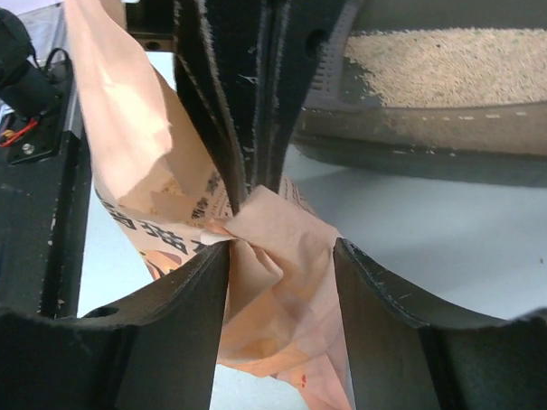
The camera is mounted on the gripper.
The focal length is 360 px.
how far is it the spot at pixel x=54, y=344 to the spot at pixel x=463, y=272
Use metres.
0.32 meters
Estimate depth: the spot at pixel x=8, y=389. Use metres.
0.04 meters
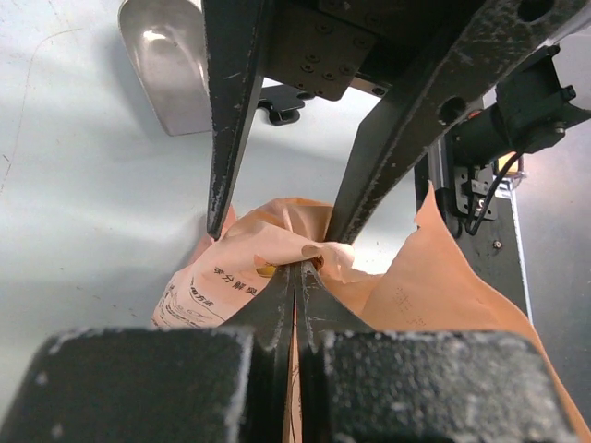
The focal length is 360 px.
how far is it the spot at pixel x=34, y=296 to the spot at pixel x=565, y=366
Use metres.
0.57 meters
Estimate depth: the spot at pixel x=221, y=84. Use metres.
0.12 meters
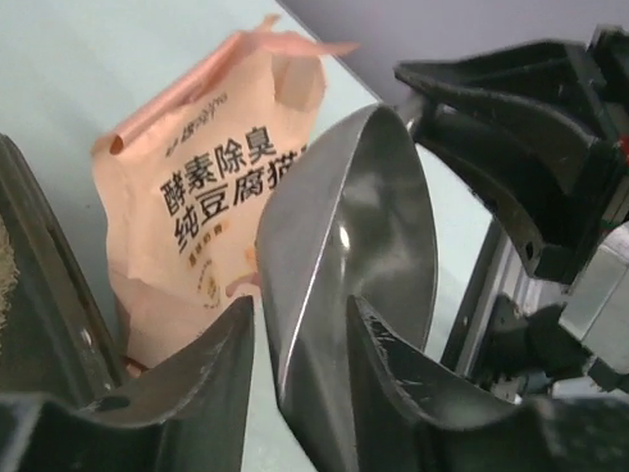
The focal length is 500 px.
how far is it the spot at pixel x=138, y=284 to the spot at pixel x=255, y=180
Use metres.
0.12 meters
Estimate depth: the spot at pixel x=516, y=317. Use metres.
0.72 meters
